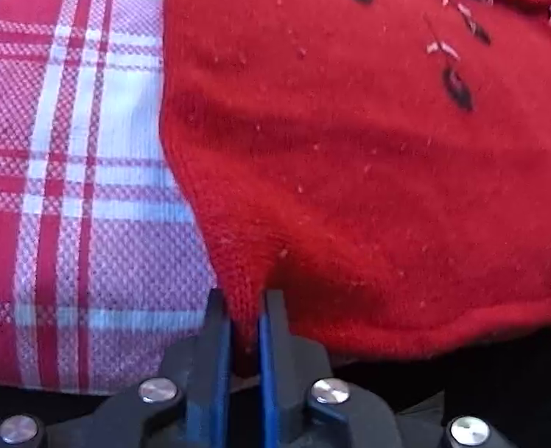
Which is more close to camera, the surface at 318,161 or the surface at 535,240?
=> the surface at 318,161
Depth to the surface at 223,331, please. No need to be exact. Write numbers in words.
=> ten centimetres
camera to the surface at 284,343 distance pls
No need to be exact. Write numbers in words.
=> ten centimetres
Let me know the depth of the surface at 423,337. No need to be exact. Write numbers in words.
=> sixteen centimetres
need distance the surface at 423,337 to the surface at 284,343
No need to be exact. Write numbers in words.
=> nine centimetres
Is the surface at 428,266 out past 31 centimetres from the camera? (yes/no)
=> no
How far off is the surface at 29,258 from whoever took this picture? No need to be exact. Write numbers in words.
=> thirteen centimetres
